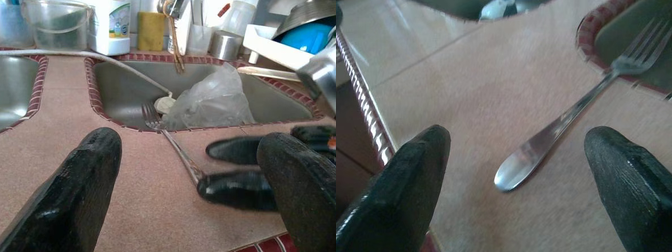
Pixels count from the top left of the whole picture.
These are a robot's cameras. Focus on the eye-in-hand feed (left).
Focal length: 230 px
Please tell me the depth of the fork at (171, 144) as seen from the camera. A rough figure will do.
Somewhere near 25 centimeters.
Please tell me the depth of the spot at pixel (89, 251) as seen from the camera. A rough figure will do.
Somewhere near 7 centimeters.
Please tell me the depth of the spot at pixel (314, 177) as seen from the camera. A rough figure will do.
Somewhere near 7 centimeters.
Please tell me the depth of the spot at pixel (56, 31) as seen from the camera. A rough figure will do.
Somewhere near 42 centimeters.
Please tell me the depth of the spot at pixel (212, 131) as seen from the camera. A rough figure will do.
Somewhere near 28 centimeters.
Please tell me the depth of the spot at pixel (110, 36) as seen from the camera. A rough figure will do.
Somewhere near 47 centimeters.
